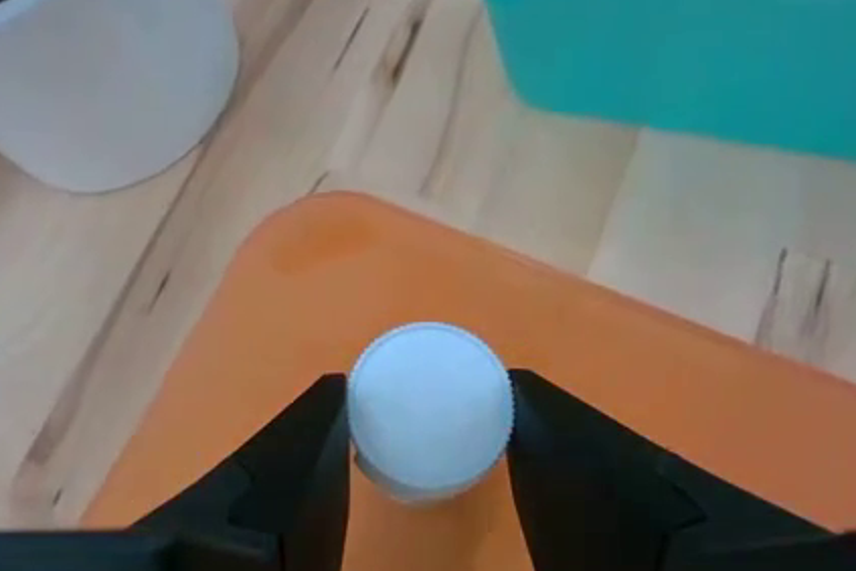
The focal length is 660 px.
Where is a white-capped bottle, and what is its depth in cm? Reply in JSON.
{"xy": [428, 403], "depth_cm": 10.0}
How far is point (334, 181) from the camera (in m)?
0.21
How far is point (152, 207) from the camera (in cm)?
22.1
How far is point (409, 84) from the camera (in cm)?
21.5
